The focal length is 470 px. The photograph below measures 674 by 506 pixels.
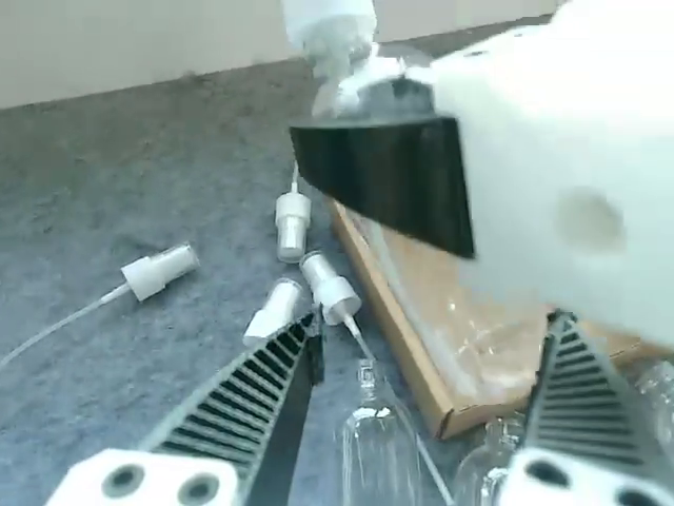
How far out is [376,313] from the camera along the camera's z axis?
0.264 m

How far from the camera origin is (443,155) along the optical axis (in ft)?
0.224

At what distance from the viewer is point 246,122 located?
0.383 m

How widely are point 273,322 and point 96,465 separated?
176 millimetres

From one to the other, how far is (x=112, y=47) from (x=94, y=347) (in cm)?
25.9

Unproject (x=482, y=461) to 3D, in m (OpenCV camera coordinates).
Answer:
(0.068, 0.097, 0.222)

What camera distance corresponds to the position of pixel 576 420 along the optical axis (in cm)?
8.3

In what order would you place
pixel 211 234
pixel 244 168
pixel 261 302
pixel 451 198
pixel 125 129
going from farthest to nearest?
pixel 125 129 > pixel 244 168 > pixel 211 234 > pixel 261 302 > pixel 451 198

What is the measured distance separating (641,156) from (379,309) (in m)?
0.202

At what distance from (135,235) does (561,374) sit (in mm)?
289

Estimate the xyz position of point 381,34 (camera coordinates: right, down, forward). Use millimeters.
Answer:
(41, -197, 432)

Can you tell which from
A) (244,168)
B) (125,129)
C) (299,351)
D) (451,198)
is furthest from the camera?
(125,129)

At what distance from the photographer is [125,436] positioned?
240 mm

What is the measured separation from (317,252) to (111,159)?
0.196 m

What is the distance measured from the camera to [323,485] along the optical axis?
0.221 metres

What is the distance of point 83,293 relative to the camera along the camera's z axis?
0.294m

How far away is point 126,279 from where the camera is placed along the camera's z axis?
272 millimetres

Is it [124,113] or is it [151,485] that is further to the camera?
[124,113]

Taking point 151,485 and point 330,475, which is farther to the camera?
point 330,475

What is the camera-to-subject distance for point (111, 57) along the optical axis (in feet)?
1.315

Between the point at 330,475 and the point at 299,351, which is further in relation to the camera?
the point at 330,475

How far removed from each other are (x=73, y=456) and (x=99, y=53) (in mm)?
318

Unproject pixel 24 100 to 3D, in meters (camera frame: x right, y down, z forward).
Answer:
(-0.271, -0.131, 0.414)
